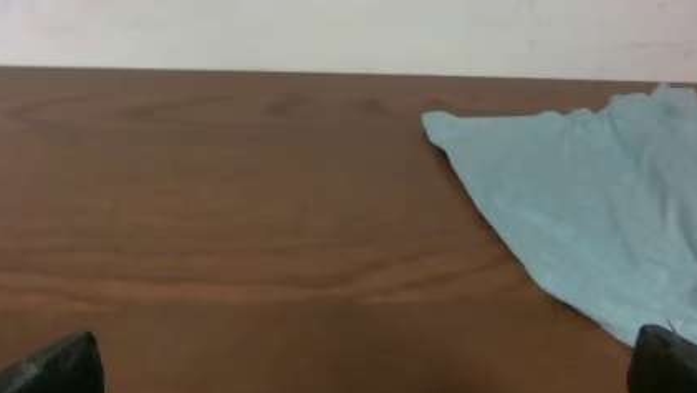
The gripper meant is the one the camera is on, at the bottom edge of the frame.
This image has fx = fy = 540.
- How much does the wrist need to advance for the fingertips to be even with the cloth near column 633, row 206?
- ~30.8cm
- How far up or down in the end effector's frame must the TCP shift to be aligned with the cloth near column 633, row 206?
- 12.7cm down
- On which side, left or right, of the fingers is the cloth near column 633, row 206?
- right
